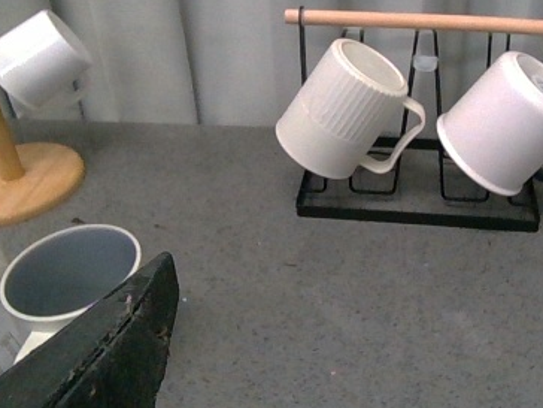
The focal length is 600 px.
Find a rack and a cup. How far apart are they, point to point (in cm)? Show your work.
Rack: at (437, 195), depth ≈ 58.2 cm
Cup: at (351, 97), depth ≈ 47.2 cm
Offset in the image plane ≈ 12.1 cm
Depth offset = 58.2 - 47.2 = 11.0 cm
Straight-line distance = √(offset in the image plane² + depth offset²) = √(12.1² + 11.0²) = 16.4 cm
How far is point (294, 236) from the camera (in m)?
0.53
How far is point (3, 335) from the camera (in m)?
0.35
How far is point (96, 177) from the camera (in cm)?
60.9
